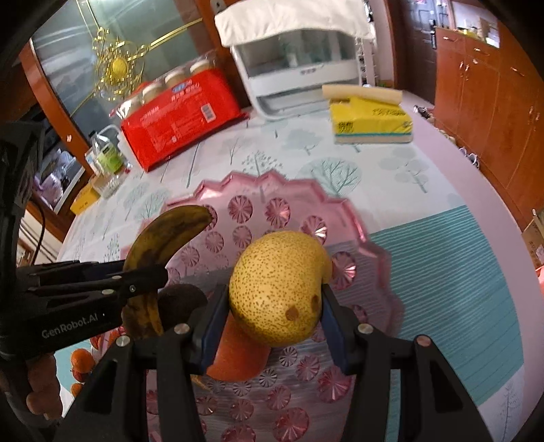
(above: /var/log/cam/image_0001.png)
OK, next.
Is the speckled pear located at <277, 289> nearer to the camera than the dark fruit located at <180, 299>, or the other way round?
the speckled pear
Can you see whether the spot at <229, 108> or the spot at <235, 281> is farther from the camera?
the spot at <229, 108>
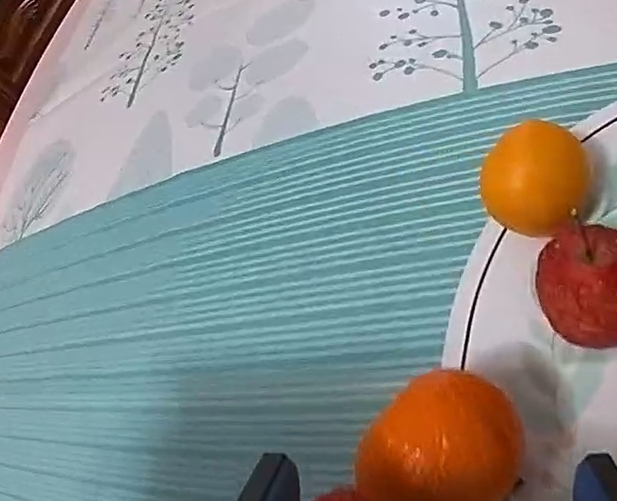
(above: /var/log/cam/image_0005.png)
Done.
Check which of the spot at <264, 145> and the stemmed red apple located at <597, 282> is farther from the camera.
the spot at <264, 145>
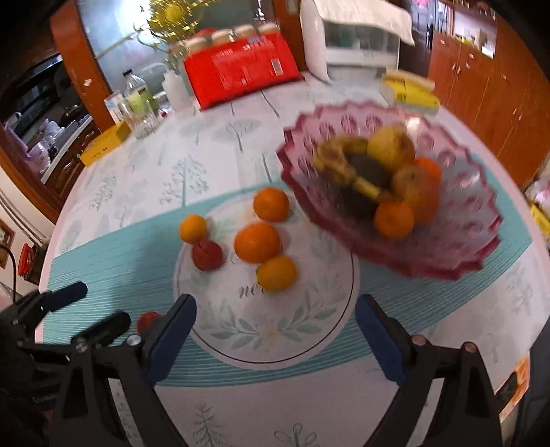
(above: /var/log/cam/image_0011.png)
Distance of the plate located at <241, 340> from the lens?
approximately 18.3 cm
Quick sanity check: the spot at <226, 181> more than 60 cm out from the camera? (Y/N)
N
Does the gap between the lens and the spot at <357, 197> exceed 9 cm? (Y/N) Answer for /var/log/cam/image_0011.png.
Y
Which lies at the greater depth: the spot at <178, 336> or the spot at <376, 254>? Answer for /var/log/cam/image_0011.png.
the spot at <376, 254>
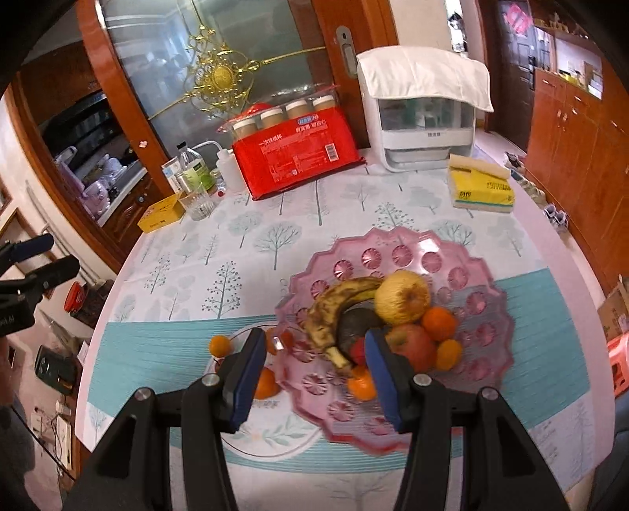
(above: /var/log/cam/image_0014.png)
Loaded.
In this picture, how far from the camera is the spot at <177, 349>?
approximately 36.4 cm
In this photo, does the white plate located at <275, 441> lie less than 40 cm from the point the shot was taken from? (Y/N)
Y
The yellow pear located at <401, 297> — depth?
approximately 25.7 cm
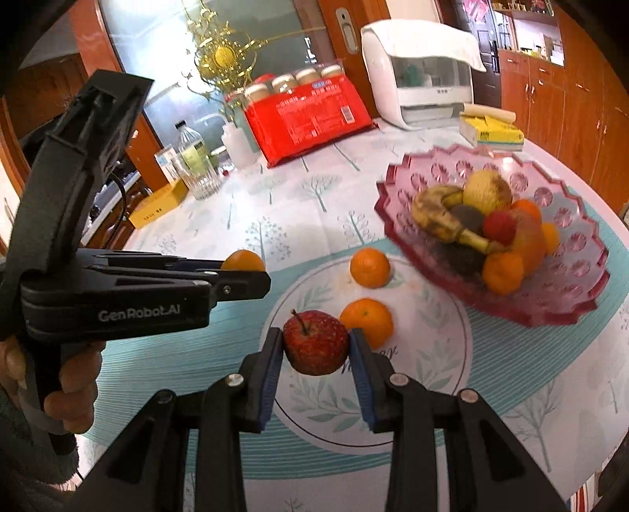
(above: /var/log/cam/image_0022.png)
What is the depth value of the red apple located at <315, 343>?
approximately 11.0 cm
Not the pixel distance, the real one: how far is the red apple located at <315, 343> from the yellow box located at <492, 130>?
approximately 53.9 cm
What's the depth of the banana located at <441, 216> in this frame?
approximately 18.1 cm
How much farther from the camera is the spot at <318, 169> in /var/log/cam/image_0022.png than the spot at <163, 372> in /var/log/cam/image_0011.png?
38.8 cm
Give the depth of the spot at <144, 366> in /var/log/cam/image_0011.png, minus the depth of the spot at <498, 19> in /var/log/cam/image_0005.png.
-16.9 cm
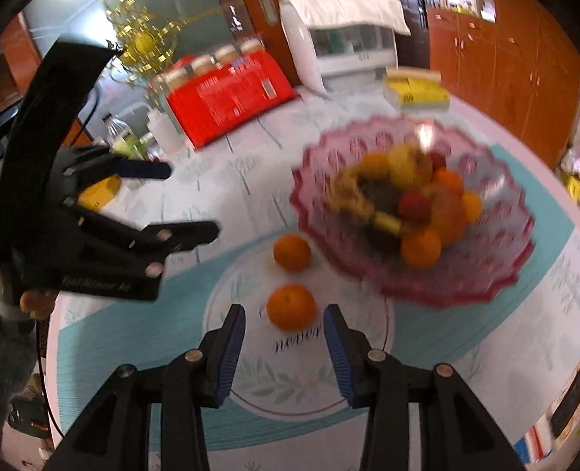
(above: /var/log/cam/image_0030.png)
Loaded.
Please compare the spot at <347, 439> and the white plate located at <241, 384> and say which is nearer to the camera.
the spot at <347, 439>
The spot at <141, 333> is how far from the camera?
approximately 25.4 cm
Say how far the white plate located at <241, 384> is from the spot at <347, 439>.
approximately 11.7 cm
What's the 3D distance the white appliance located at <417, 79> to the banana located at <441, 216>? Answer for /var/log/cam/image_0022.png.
approximately 46.4 cm
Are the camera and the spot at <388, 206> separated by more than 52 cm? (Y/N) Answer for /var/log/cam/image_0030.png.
N
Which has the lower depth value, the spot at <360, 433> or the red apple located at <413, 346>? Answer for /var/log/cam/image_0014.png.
the spot at <360, 433>
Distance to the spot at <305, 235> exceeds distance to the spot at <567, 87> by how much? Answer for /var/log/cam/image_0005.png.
approximately 3.7 cm
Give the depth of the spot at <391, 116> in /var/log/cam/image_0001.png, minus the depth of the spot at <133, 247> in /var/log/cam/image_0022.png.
-25.7 cm
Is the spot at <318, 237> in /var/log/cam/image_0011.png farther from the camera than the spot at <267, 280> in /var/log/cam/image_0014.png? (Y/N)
N
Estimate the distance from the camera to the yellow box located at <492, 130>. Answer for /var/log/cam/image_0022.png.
approximately 33.3 cm
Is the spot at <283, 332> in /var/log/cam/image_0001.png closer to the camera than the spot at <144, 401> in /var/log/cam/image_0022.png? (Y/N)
Y
